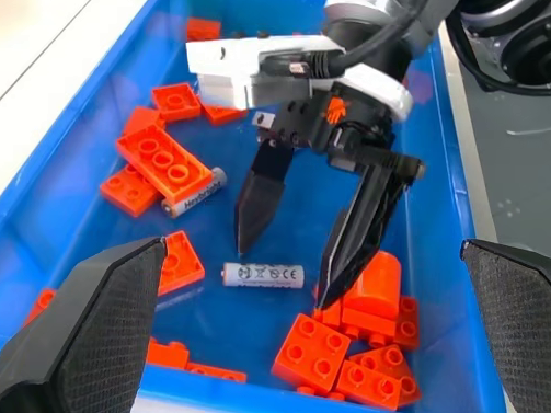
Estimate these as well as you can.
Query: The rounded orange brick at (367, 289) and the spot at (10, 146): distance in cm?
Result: ~25.2 cm
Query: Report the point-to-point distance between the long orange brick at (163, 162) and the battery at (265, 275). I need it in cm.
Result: ~9.8 cm
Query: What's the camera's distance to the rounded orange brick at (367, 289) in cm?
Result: ~22.3 cm
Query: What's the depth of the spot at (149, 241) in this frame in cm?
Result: ~9.1 cm
